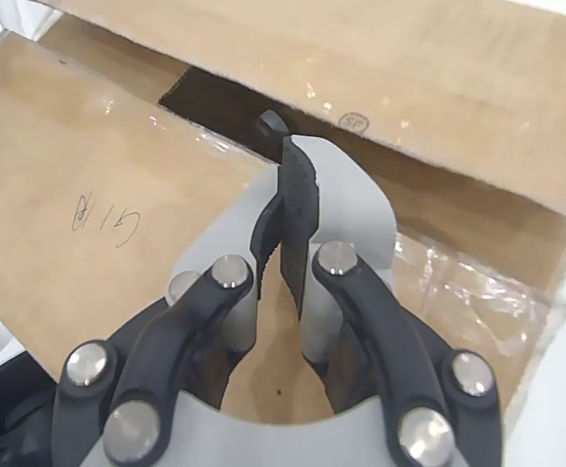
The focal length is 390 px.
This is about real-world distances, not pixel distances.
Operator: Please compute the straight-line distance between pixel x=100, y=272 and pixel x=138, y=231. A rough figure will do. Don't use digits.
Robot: One inch.
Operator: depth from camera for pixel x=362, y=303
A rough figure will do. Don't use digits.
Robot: Three inches.
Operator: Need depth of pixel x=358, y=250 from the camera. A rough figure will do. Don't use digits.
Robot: Four inches.
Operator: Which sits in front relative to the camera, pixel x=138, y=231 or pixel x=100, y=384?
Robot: Pixel x=100, y=384.
